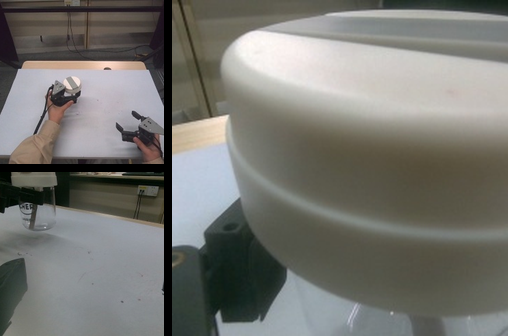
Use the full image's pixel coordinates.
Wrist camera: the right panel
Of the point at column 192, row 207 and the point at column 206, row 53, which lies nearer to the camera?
the point at column 192, row 207

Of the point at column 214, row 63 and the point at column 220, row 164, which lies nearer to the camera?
the point at column 220, row 164

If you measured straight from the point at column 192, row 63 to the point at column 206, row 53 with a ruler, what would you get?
6 cm

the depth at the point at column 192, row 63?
126 cm

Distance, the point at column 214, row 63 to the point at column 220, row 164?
118 cm

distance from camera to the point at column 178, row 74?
125 cm

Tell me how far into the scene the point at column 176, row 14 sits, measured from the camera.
115 cm

